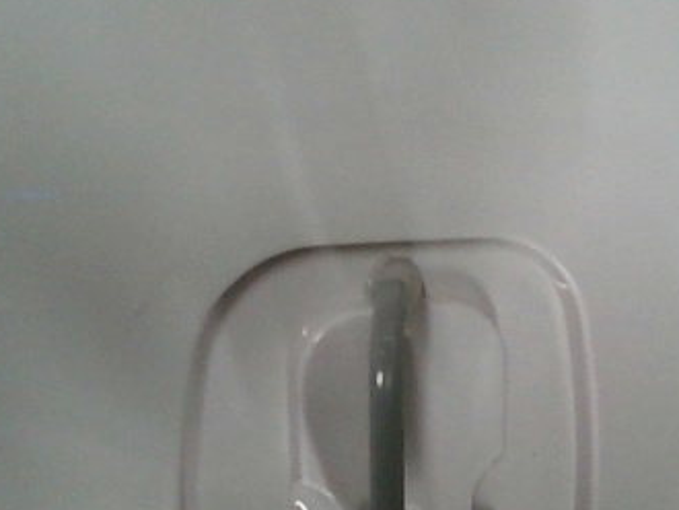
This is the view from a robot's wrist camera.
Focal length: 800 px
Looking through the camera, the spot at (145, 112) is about 17.9 centimeters away.
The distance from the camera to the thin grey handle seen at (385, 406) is 16.8 centimeters.
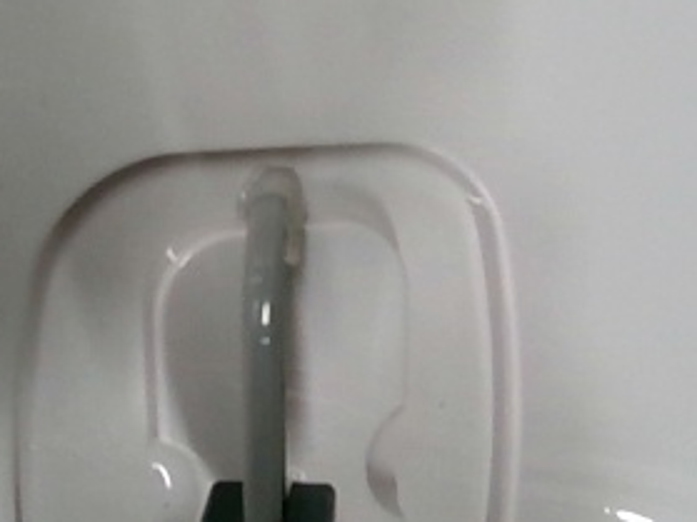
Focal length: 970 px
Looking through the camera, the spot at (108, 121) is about 17.9 centimeters away.
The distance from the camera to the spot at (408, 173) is 19.9 centimeters.
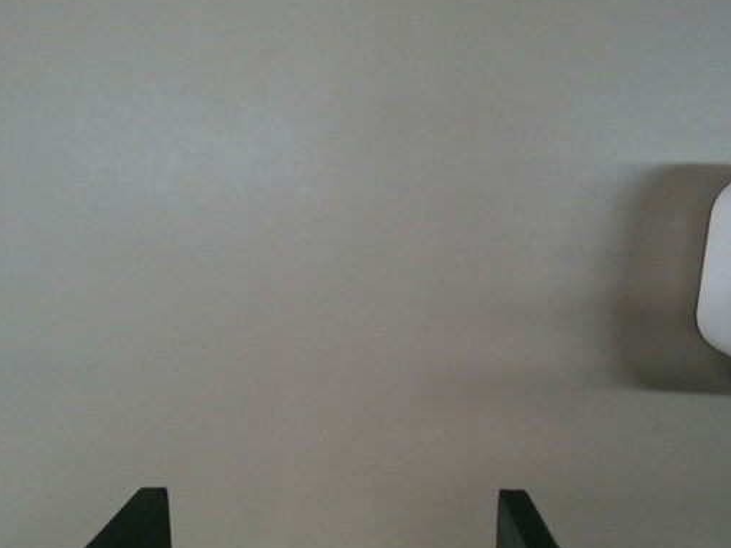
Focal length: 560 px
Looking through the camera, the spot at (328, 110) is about 62.3 centimeters away.
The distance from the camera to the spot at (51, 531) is 68.6 centimeters.
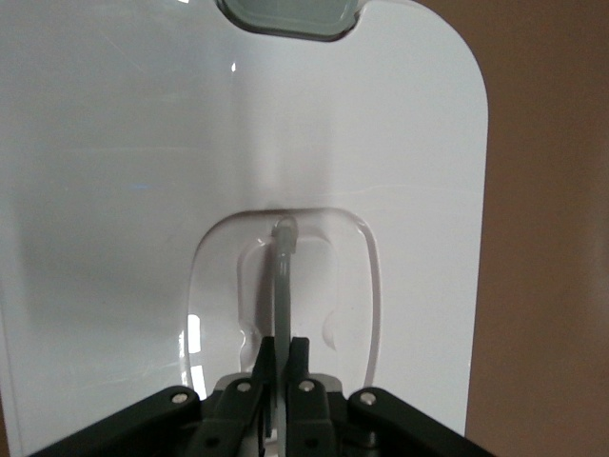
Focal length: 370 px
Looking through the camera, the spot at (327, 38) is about 17.7 centimeters away.
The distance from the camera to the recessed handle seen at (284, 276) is 17.2 centimeters.
